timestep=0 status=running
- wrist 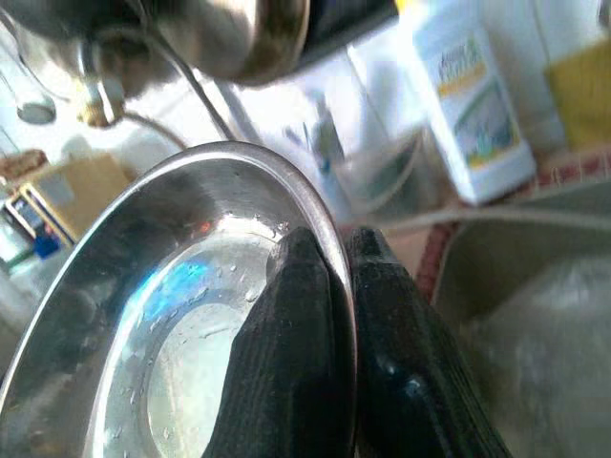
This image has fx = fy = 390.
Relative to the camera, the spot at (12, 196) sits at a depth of 676 millimetres.
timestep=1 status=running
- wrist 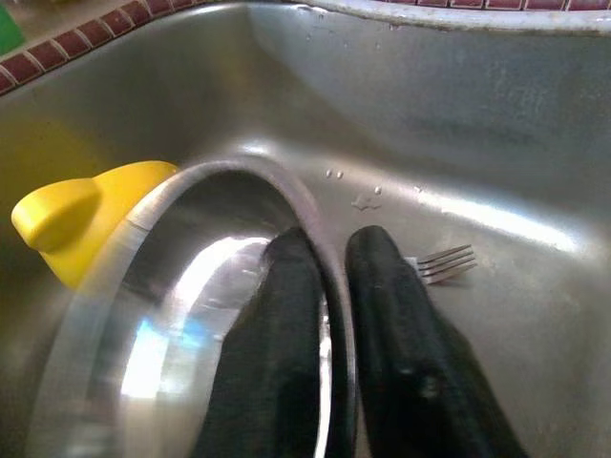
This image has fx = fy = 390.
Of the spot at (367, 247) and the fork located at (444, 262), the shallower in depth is the spot at (367, 247).
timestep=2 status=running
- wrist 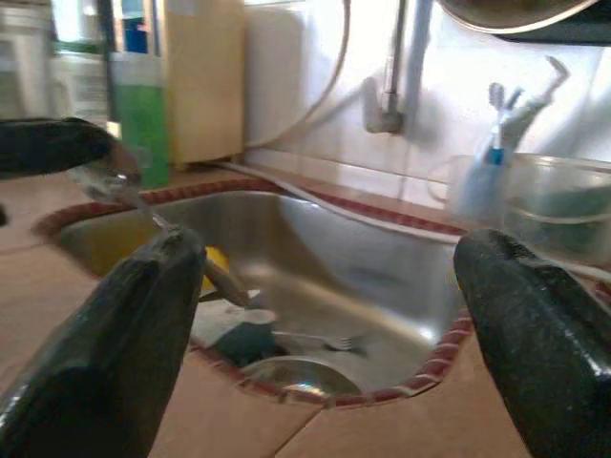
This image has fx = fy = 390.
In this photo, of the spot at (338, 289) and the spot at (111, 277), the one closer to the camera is the spot at (111, 277).
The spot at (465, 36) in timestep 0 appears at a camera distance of 338 millimetres.
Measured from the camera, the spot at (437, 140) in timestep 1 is 255 millimetres away.
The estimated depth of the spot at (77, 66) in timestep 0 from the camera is 444 millimetres.
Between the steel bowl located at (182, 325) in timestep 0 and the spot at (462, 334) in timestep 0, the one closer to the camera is the steel bowl located at (182, 325) in timestep 0.
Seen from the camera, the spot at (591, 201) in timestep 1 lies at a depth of 217 millimetres.
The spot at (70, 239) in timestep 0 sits 646 millimetres from the camera.
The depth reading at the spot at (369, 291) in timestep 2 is 518 millimetres.
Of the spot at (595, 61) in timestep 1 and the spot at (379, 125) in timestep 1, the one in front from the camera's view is the spot at (595, 61) in timestep 1.
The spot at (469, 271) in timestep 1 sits 258 millimetres from the camera.
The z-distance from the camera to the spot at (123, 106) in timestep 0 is 433 millimetres.
